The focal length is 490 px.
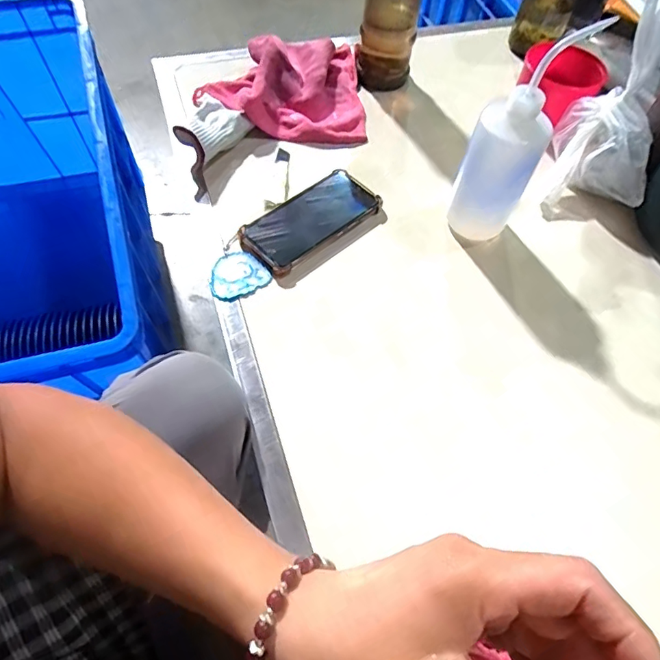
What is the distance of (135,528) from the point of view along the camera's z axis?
0.847 feet

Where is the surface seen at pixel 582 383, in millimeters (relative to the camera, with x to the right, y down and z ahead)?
(246, 52, 478)

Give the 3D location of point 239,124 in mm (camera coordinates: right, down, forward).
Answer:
(-112, -255, 611)

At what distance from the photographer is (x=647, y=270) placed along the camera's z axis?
561 millimetres

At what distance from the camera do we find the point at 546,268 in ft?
1.805

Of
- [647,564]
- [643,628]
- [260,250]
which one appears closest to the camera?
[643,628]

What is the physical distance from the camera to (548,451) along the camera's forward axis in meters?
0.440

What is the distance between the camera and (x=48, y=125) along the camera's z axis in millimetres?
955

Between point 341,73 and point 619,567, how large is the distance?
2.180 feet

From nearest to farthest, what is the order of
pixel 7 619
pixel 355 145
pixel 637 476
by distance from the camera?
pixel 7 619 < pixel 637 476 < pixel 355 145

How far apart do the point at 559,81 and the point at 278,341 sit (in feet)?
1.683

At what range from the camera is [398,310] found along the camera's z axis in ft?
1.670

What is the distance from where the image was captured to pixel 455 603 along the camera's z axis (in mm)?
181

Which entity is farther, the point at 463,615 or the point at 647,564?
the point at 647,564

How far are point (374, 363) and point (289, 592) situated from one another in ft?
0.940

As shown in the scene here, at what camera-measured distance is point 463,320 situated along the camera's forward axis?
19.84 inches

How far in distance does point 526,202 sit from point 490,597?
1.730 feet

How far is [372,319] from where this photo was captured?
506mm

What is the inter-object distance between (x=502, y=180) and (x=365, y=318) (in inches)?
7.66

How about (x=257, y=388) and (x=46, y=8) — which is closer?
(x=257, y=388)

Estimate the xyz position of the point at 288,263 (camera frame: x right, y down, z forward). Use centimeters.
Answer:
(-4.5, -7.2, 52.9)

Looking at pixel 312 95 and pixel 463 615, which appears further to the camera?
pixel 312 95

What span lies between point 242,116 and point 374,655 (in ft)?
1.948
